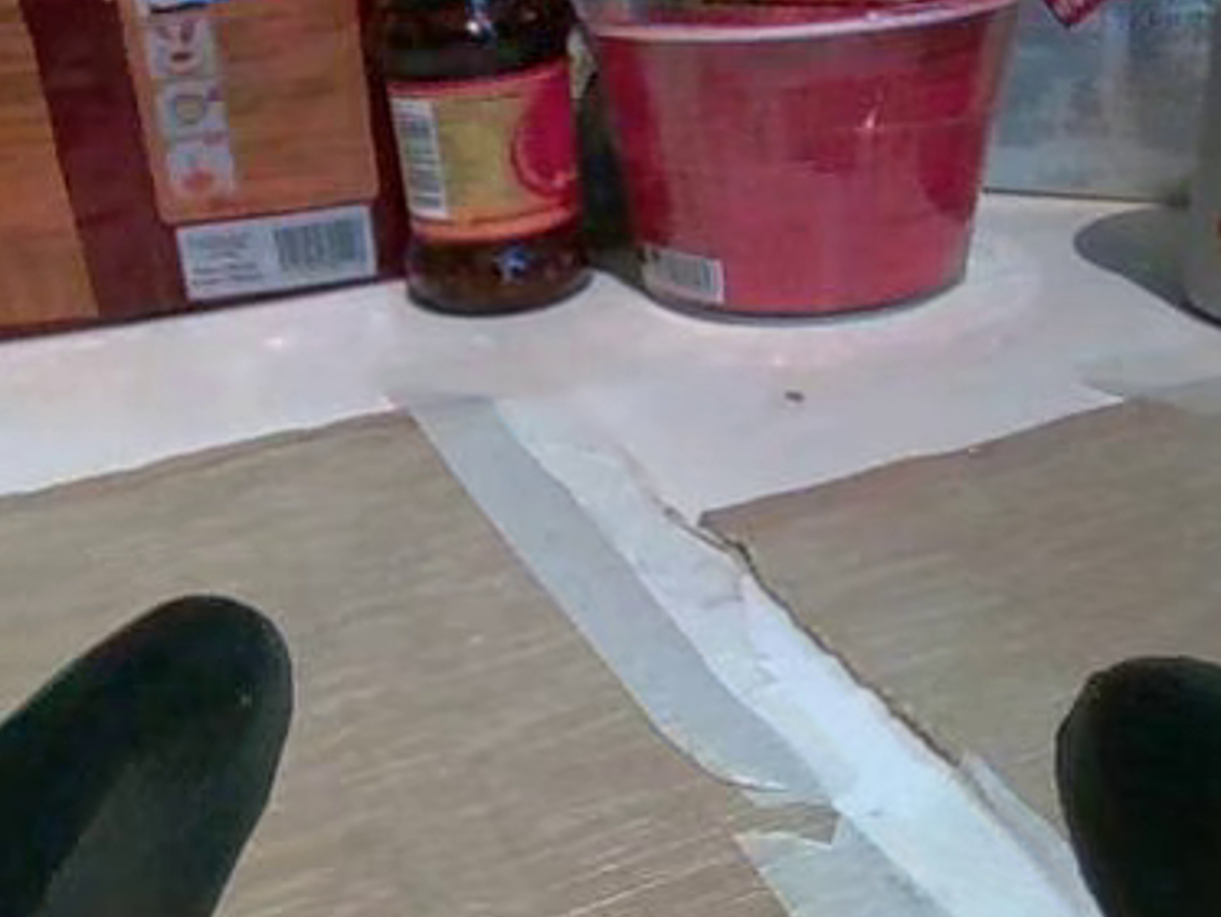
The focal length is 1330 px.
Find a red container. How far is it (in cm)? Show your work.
Pixel: (800, 149)
Edge pixels: (623, 165), (985, 140)
Apparent size = √((985 - 623)² + (165 - 140)²) = 363 px
Actual size ≈ 10.1 cm
Depth = focal length · actual size / apparent size = 1330 · 10.1 / 363 = 37.0 cm
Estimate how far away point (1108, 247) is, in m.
0.411
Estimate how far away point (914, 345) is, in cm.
36.2
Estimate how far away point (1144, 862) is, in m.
0.091
